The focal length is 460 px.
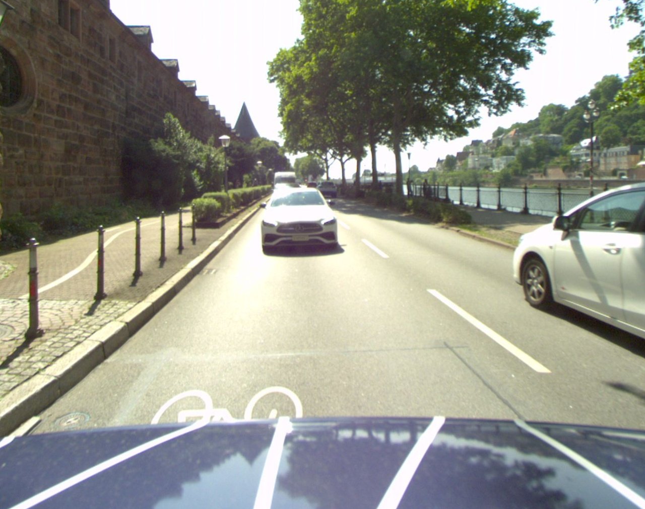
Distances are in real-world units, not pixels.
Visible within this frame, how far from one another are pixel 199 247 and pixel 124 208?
766cm

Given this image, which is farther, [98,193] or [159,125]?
[159,125]

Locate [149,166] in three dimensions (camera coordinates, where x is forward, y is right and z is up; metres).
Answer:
(20.80, -8.27, 4.15)

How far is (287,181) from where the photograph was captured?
40142mm

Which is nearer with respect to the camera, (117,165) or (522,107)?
(117,165)

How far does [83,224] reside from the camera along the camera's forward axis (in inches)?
550

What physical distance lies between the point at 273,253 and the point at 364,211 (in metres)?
16.0

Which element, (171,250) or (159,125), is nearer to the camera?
(171,250)

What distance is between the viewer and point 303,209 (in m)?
13.3

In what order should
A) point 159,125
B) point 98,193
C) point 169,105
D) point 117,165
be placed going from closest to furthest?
point 98,193 → point 117,165 → point 159,125 → point 169,105

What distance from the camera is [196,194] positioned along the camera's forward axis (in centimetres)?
3101

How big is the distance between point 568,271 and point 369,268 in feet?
14.9

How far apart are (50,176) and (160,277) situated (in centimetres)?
895

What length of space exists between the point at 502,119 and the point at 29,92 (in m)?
29.3

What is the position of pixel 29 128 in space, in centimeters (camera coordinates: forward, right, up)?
(1245, -869, 368)

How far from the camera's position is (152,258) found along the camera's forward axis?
30.9 feet

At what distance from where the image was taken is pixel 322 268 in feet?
31.6

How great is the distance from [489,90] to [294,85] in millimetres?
13568

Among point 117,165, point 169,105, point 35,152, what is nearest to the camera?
point 35,152

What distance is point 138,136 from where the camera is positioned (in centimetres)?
2238

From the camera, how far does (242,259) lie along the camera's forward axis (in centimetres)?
1058

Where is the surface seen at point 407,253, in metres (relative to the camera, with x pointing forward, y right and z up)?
(11.58, 2.02, 0.06)

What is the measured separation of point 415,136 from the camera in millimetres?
50072
